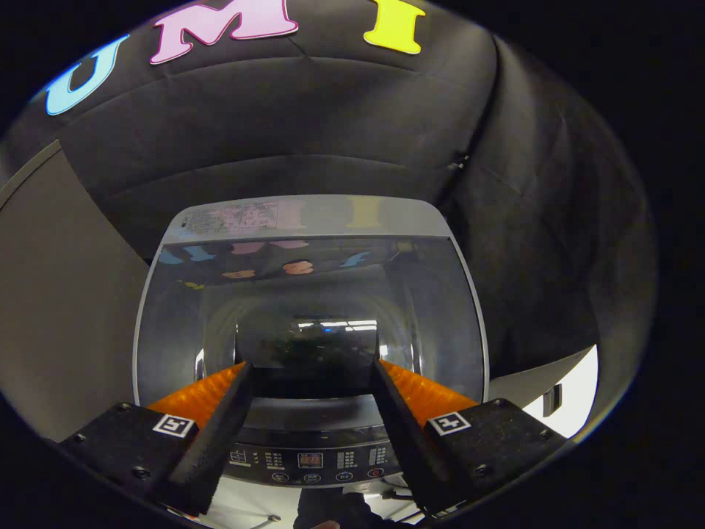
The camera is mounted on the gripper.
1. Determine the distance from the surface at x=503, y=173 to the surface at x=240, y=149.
Around 75.5 cm, point to point.
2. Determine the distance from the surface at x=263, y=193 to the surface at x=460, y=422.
Around 74.8 cm, point to point.
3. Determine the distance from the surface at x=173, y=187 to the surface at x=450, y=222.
Around 96.1 cm, point to point.
